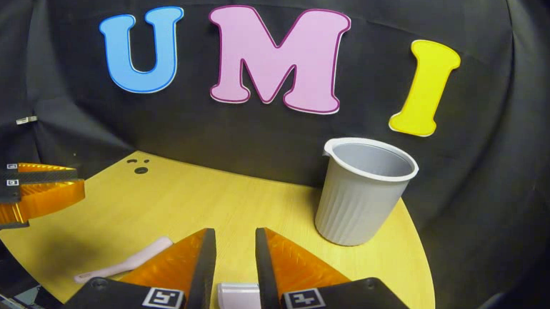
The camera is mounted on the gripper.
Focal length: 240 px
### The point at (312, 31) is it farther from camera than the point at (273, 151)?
nope

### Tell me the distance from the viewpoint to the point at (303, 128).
631 millimeters

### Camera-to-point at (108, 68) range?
565 millimeters

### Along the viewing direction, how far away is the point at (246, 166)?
746 millimeters

